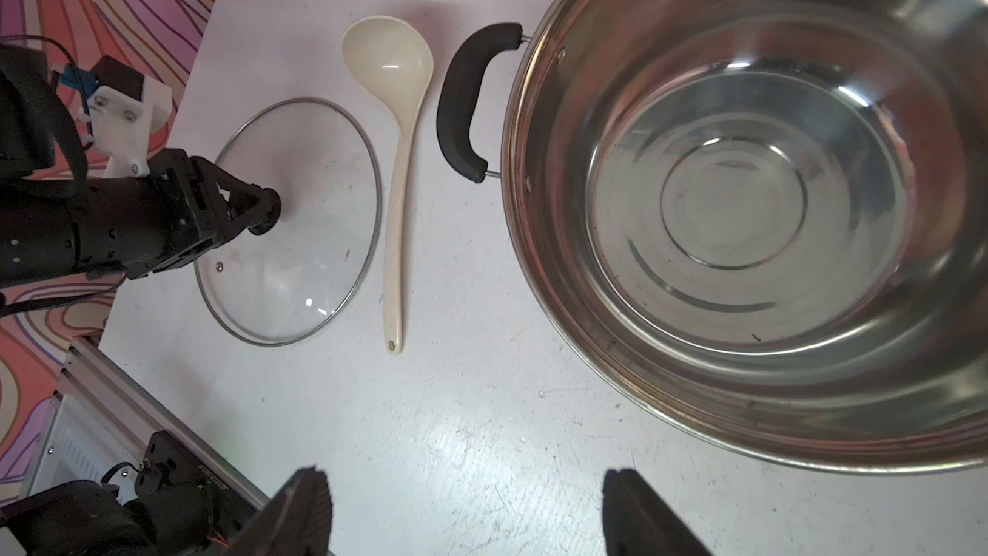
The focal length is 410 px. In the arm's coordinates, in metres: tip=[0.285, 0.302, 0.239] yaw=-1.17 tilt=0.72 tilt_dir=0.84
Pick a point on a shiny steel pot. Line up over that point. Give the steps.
Shiny steel pot: pixel (790, 149)
Where the gripper would land: (583, 387)
Offset right in the picture ≈ 0.144 m
Offset up in the picture ≈ 0.152 m
Picture right, in the arm's axes = (cos(yaw), sin(yaw)) = (cos(-1.17), sin(-1.17)) = (0.390, -0.921)
Picture up, in the arm's axes = (-sin(yaw), cos(yaw)) = (0.921, 0.390)
Move = offset right × picture right + offset up × picture up = 0.144 × (0.390, -0.921) + 0.152 × (0.921, 0.390) = (0.196, -0.073) m
Target = tip + move = (0.285, 0.302) + (0.196, -0.073) = (0.481, 0.229) m
Distance to move = √(0.196² + (-0.073)²) = 0.209 m
Lined up before moving (within 0.02 m)? 0.209 ≥ 0.02, so no
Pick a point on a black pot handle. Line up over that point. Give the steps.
Black pot handle: pixel (495, 40)
Where the gripper would land: (583, 387)
Offset right in the picture ≈ -0.029 m
Offset up in the picture ≈ 0.191 m
Picture right, in the arm's axes = (cos(yaw), sin(yaw)) = (cos(-1.17), sin(-1.17)) = (0.390, -0.921)
Picture up, in the arm's axes = (-sin(yaw), cos(yaw)) = (0.921, 0.390)
Move = offset right × picture right + offset up × picture up = -0.029 × (0.390, -0.921) + 0.191 × (0.921, 0.390) = (0.165, 0.101) m
Target = tip + move = (0.285, 0.302) + (0.165, 0.101) = (0.450, 0.403) m
Distance to move = √(0.165² + 0.101²) = 0.193 m
Lined up before moving (within 0.02 m)? 0.193 ≥ 0.02, so no
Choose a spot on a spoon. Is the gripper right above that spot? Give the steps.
Spoon: pixel (386, 50)
Where the gripper would land: (583, 387)
Offset right in the picture ≈ -0.176 m
Offset up in the picture ≈ 0.295 m
Picture right, in the arm's axes = (cos(yaw), sin(yaw)) = (cos(-1.17), sin(-1.17)) = (0.390, -0.921)
Picture up, in the arm's axes = (-sin(yaw), cos(yaw)) = (0.921, 0.390)
Move = offset right × picture right + offset up × picture up = -0.176 × (0.390, -0.921) + 0.295 × (0.921, 0.390) = (0.203, 0.277) m
Target = tip + move = (0.285, 0.302) + (0.203, 0.277) = (0.488, 0.579) m
Distance to move = √(0.203² + 0.277²) = 0.343 m
Lined up (within 0.02 m)? 0.343 ≥ 0.02, so no
